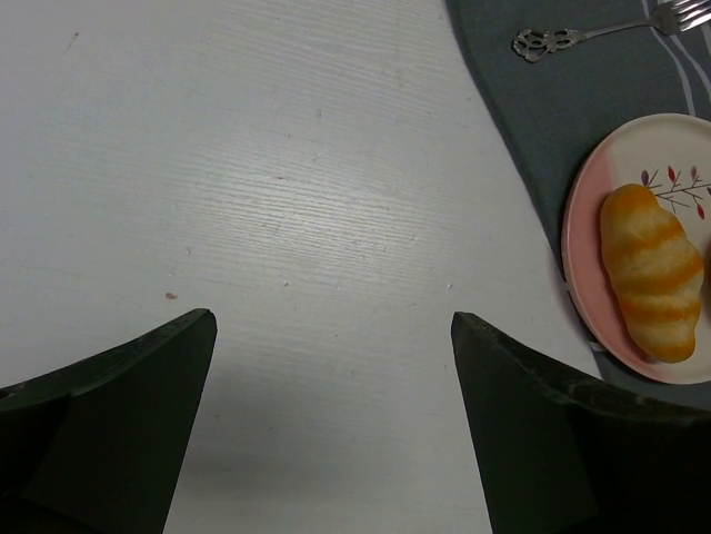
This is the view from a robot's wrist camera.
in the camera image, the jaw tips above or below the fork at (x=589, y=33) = below
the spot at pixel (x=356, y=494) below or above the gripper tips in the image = below
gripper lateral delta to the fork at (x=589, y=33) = right: 19.3 centimeters
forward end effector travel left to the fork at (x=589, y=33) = 27.6 centimeters
